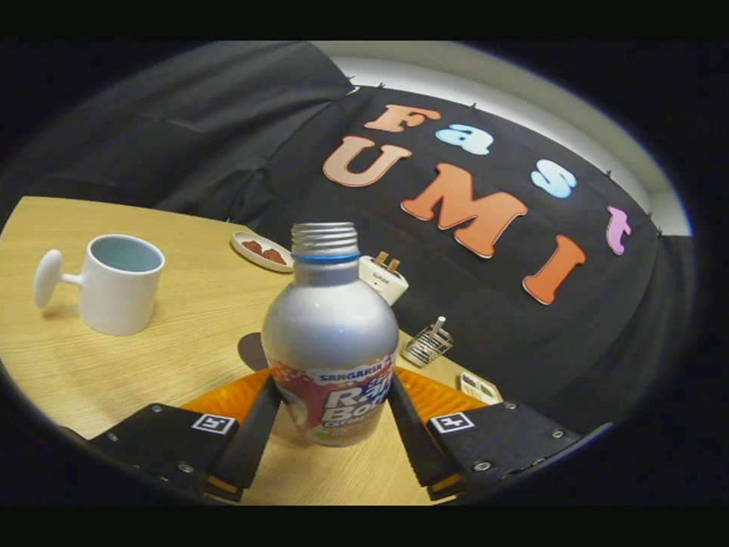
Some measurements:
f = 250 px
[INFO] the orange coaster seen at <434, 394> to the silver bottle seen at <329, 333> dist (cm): 7
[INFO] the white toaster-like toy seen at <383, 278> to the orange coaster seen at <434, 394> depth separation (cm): 41
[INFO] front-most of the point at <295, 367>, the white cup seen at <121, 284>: point at <295, 367>
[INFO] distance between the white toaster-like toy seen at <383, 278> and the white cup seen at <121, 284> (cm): 46
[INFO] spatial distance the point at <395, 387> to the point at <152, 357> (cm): 21
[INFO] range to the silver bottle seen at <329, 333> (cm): 9
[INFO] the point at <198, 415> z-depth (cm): 6
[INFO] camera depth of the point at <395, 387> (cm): 12
